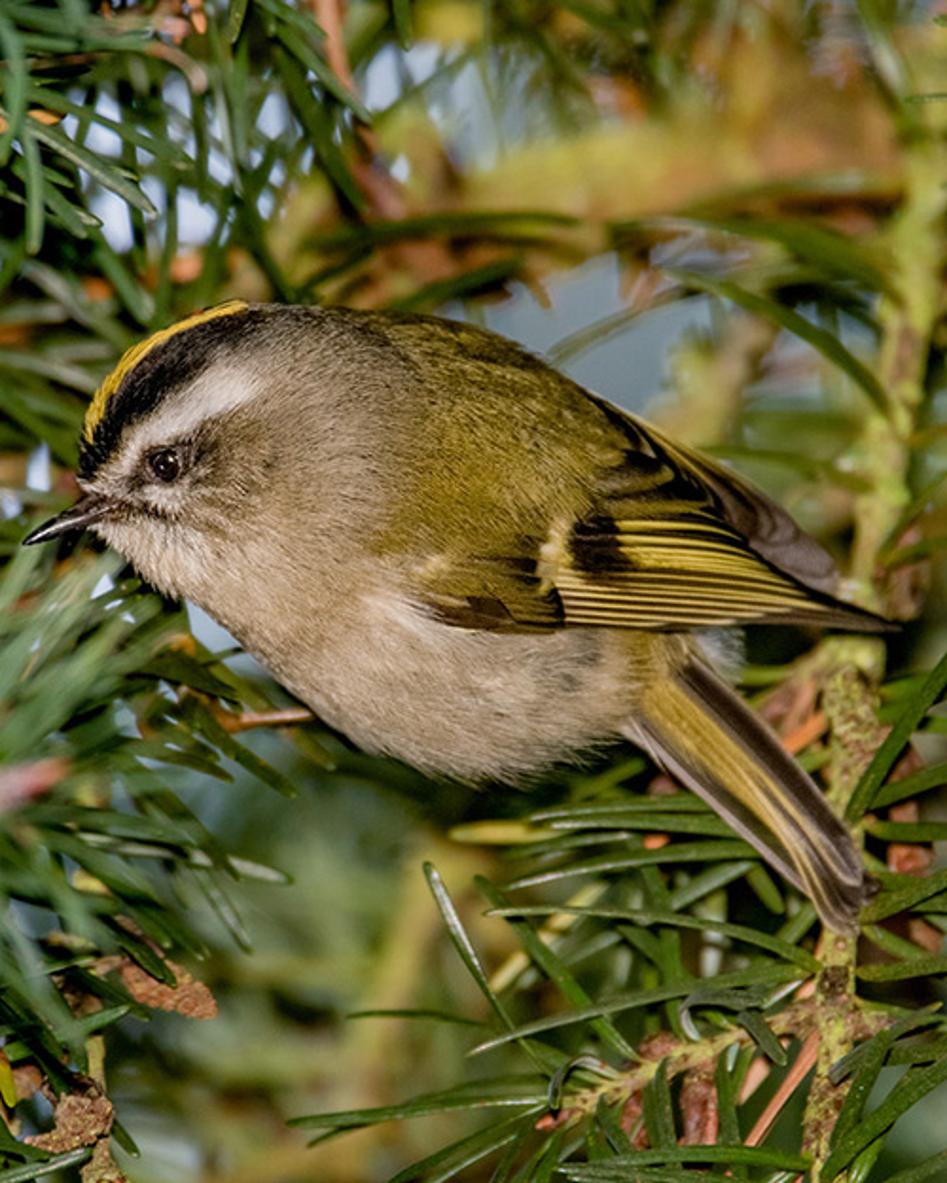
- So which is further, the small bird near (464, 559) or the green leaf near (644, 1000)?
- the small bird
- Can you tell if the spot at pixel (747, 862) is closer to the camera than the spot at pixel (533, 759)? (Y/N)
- Y
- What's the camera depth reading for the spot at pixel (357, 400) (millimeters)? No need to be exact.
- 217 mm
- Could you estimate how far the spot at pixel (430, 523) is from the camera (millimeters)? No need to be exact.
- 211 mm
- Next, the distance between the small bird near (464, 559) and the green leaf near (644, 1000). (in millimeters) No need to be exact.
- 61 mm
